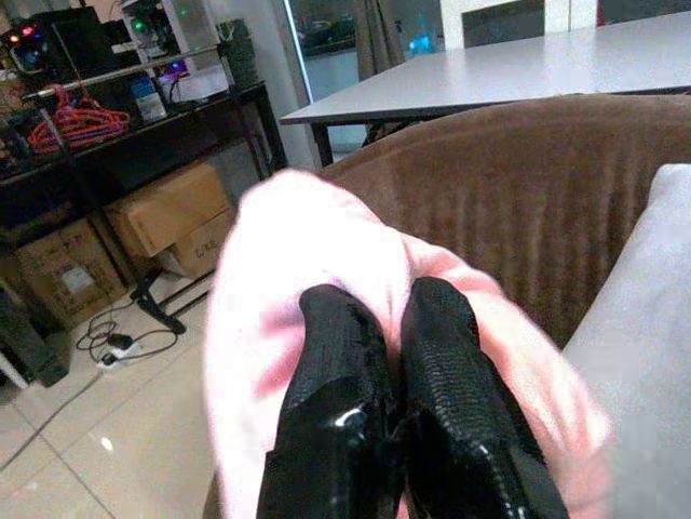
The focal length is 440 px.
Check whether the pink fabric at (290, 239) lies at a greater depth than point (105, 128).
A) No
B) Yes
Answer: A
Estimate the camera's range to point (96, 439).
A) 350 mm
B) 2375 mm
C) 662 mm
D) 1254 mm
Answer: D
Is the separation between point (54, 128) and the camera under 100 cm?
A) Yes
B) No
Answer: B
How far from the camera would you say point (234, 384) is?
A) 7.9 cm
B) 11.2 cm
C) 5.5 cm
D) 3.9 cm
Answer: B
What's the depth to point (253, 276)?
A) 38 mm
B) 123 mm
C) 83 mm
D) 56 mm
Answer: B
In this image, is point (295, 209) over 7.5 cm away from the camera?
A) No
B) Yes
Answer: B
